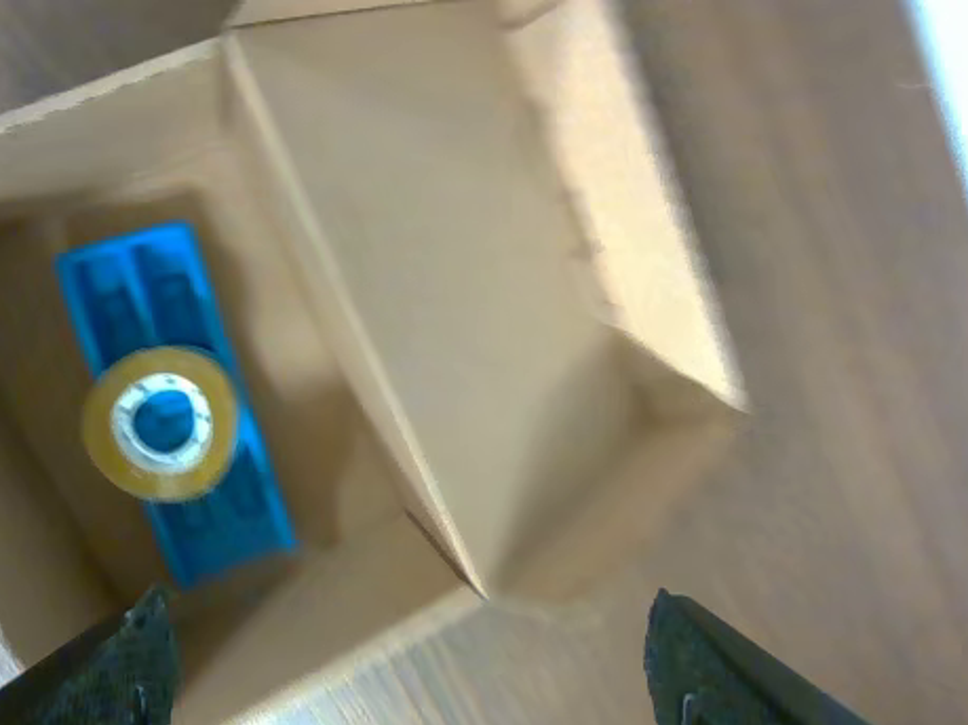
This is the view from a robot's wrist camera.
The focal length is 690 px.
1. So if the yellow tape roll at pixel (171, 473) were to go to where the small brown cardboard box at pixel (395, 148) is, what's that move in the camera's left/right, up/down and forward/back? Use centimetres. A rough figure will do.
9 cm to the right, then 12 cm up, then 2 cm back
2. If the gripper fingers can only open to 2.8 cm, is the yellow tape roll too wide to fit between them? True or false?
True
